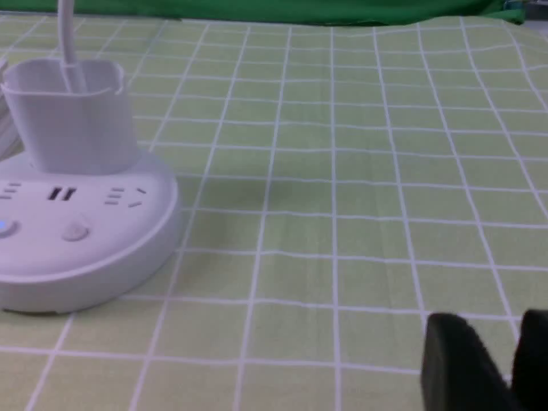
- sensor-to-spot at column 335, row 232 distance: 34 centimeters
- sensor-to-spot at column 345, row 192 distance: 37 centimeters
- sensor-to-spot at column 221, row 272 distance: 31 centimeters
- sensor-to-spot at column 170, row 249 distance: 32 centimeters
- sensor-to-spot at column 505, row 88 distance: 49 centimeters
